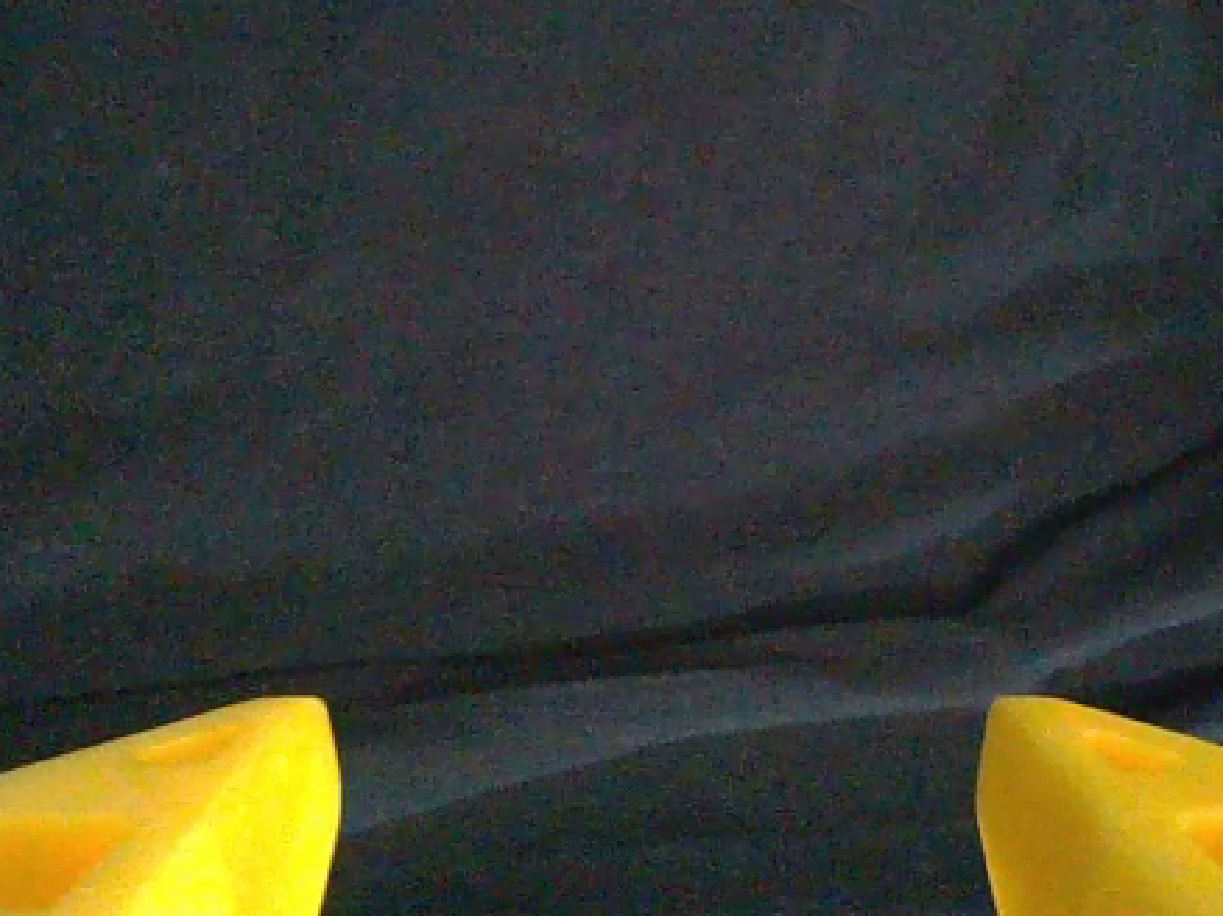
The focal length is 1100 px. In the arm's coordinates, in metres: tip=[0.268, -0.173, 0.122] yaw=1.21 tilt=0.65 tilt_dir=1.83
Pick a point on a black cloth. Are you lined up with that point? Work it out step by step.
Black cloth: at (657, 241)
Where the gripper would land if lowered vertically: (329, 517)
Error right in the picture ≈ 0.064 m
Error up in the picture ≈ 0.046 m
Picture right, in the arm's axes = (cos(yaw), sin(yaw)) = (cos(1.21), sin(1.21)) = (0.353, 0.936)
Picture up, in the arm's axes = (-sin(yaw), cos(yaw)) = (-0.936, 0.353)
Move = error right · picture right + error up · picture up = 0.064 · (0.353, 0.936) + 0.046 · (-0.936, 0.353) = (-0.020, 0.076) m
Target = tip + move = (0.268, -0.173) + (-0.020, 0.076) = (0.248, -0.097) m
Distance to move = √((-0.020)² + 0.076²) = 0.079 m
Lined up (within 0.02 m)? 0.079 ≥ 0.02, so no
